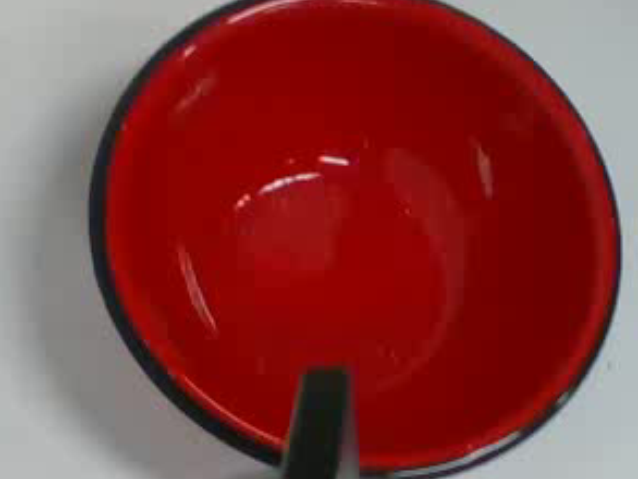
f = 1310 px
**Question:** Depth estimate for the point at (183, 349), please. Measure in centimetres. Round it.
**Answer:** 37cm.

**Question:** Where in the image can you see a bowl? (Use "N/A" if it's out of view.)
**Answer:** (358, 229)

